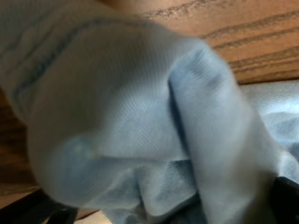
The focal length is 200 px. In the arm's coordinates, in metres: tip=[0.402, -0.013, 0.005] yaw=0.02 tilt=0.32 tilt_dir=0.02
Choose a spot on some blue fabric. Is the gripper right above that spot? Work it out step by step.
Blue fabric: at (134, 124)
Spot straight below the gripper: (176, 183)
Error right in the picture ≈ -0.018 m
Error up in the picture ≈ 0.041 m
Picture right, in the arm's axes = (cos(yaw), sin(yaw)) = (cos(0.02), sin(0.02)) = (1.000, 0.020)
Picture up, in the arm's axes = (-sin(yaw), cos(yaw)) = (-0.020, 1.000)
Move = error right · picture right + error up · picture up = -0.018 · (1.000, 0.020) + 0.041 · (-0.020, 1.000) = (-0.019, 0.041) m
Goal = tip + move = (0.402, -0.013) + (-0.019, 0.041) = (0.383, 0.028) m
Distance to move = √((-0.019)² + 0.041²) = 0.045 m
Lined up (within 0.02 m)? 0.045 ≥ 0.02, so no
